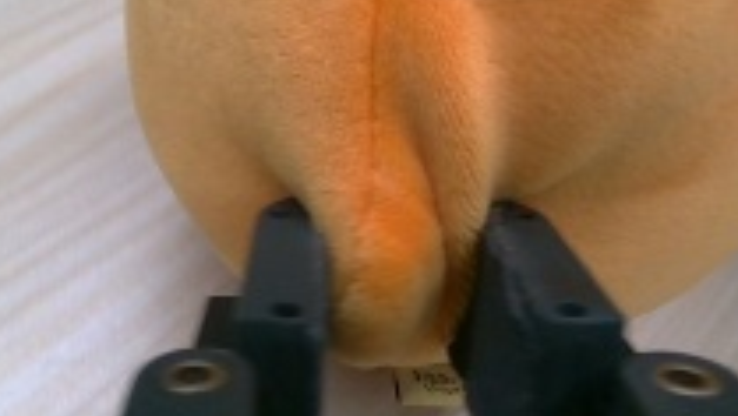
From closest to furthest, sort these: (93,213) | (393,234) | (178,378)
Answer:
(178,378)
(393,234)
(93,213)

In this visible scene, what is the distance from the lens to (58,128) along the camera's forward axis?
0.598ft

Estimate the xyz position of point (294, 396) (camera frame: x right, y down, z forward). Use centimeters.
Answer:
(-0.7, 1.9, 7.6)

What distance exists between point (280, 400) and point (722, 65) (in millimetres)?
74

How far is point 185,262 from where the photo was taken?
0.16 meters

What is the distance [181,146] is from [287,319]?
1.53 inches

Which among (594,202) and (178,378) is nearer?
(178,378)

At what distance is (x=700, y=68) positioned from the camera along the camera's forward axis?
0.10 metres

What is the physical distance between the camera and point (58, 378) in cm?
14.0

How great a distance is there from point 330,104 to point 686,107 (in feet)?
0.17

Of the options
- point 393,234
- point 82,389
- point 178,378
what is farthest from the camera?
point 82,389

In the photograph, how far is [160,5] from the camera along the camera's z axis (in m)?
0.10

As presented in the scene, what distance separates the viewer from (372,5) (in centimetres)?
8.6

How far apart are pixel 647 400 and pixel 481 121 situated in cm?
3.5

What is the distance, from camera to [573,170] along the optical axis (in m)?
0.10

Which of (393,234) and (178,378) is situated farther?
(393,234)

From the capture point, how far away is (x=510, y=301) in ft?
0.26

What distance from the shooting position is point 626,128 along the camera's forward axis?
0.10m

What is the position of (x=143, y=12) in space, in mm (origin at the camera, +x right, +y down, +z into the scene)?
(-29, -25, 99)

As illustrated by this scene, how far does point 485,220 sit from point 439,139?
0.040 ft

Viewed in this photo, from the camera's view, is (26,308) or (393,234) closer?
(393,234)

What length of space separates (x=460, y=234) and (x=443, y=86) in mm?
18

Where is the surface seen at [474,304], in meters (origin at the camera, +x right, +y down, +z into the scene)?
(0.013, 0.012, 0.093)
